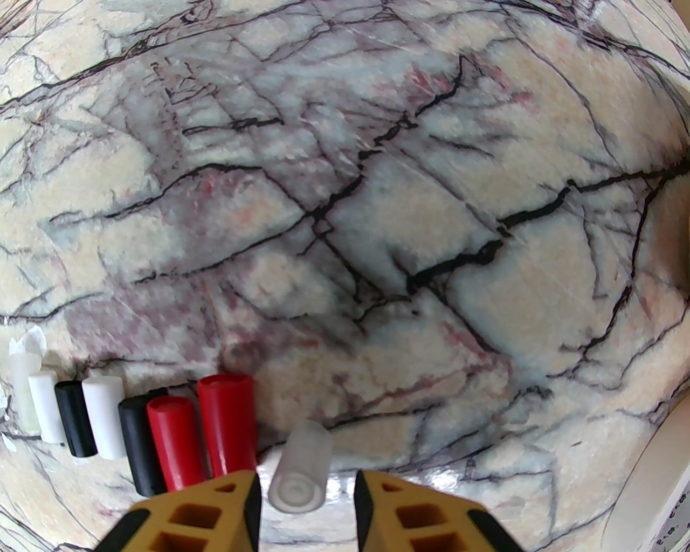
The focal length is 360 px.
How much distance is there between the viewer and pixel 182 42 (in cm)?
12.3

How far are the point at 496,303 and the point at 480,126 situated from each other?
6.2 centimetres

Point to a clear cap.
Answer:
[298, 467]

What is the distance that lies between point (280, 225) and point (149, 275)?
51 mm

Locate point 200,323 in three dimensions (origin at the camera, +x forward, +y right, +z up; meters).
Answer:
(0.119, -0.038, -0.015)

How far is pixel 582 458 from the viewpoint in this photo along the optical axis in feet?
0.33

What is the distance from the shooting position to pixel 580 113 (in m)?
0.10

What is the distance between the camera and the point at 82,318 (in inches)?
4.92

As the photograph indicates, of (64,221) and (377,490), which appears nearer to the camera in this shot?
(377,490)

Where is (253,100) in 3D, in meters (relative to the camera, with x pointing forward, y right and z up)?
(0.119, -0.021, 0.065)

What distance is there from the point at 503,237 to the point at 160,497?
0.412 feet

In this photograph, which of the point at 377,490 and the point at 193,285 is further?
the point at 193,285

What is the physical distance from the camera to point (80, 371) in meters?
0.12

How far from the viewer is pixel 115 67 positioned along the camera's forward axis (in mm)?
127

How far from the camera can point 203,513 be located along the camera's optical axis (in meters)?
0.07

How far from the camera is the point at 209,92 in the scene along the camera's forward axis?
0.397 feet

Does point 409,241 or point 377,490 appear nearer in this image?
point 377,490

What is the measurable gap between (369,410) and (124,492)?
4.52 inches
